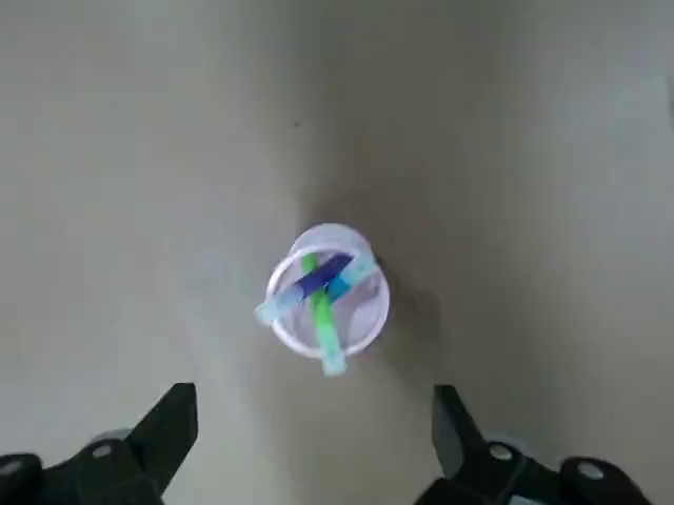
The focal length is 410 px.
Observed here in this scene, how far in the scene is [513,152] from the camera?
1.175 feet

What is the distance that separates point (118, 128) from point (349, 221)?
217 mm

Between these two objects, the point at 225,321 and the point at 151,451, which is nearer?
the point at 151,451

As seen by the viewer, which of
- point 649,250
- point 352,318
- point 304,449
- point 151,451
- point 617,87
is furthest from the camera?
point 304,449

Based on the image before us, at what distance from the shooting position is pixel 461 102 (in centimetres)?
34.8

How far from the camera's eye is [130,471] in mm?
88

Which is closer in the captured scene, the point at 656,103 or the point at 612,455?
the point at 656,103

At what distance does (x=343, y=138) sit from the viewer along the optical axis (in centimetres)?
35.6

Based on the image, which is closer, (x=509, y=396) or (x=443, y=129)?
(x=443, y=129)

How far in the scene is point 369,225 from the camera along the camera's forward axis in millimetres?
376

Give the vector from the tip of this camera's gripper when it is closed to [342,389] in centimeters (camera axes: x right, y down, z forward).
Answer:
(1.2, 8.5, 26.4)

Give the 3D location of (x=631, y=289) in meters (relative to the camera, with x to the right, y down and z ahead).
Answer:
(0.282, 0.030, 0.391)

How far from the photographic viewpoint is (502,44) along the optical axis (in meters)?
0.335

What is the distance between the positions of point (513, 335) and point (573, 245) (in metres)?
0.102

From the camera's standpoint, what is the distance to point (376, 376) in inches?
16.35

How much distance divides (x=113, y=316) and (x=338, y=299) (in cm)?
23.2

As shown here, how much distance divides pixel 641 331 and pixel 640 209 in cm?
12.4

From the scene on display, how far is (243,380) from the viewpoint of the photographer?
1.367 ft

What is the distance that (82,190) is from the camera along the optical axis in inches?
14.46

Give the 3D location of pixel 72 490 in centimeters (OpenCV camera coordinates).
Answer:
(-5.9, 5.2, 9.0)

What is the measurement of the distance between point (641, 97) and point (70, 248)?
529mm

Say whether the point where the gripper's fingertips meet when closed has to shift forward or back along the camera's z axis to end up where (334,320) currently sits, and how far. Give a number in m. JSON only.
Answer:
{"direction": "forward", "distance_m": 0.172}

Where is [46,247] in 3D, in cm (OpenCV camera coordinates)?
(-27.5, -1.0, 38.1)

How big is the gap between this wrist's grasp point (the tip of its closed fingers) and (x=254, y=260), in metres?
0.245

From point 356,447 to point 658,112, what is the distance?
0.427 metres

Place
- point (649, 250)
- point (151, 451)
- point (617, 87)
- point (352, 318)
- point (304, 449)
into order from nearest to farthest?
point (151, 451) → point (352, 318) → point (617, 87) → point (649, 250) → point (304, 449)

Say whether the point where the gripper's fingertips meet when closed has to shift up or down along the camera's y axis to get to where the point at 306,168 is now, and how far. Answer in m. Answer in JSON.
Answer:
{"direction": "up", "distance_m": 0.130}
